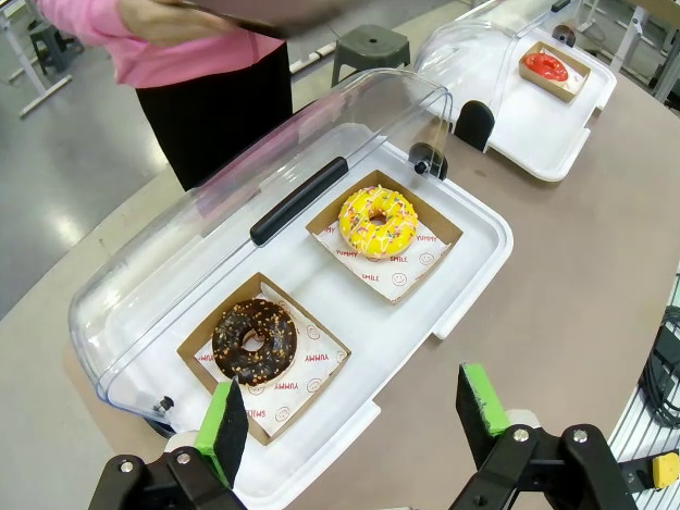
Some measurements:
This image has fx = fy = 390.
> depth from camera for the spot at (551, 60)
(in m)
0.63 m.
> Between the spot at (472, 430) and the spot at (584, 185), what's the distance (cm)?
57 cm.
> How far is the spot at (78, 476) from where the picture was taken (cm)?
110 cm.
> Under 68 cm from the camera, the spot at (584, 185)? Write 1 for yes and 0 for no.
1
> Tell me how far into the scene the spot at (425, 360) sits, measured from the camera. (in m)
0.42 m.
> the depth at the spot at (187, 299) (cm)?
27 cm.
